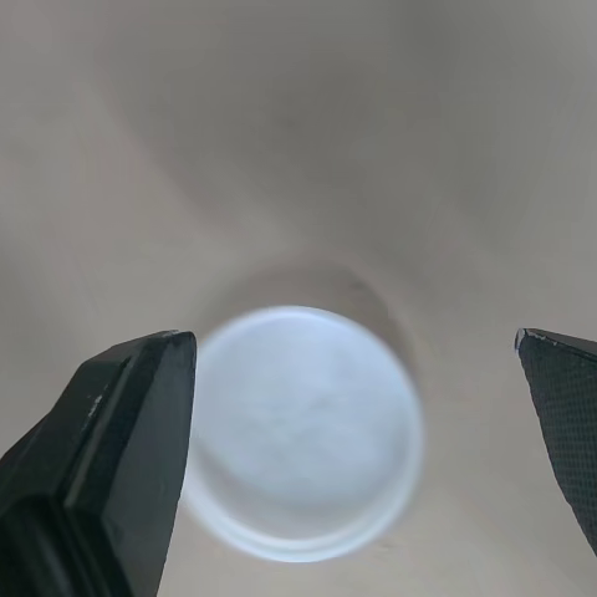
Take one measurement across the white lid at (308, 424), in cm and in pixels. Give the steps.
Actual span ≈ 6.6 cm
Endpoints: (294, 561), (320, 310)
Span in the image = √((320 - 294)² + (561 - 310)²) = 252 px
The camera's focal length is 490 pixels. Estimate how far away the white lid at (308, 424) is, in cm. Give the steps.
Distance = focal length · actual span / span in the image = 490 · 6.6 / 252 = 12.8 cm
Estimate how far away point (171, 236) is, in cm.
14.2
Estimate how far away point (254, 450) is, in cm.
13.1
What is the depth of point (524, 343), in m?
0.100
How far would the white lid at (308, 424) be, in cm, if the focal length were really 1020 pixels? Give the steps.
Distance = focal length · actual span / span in the image = 1020 · 6.6 / 252 = 26.7 cm
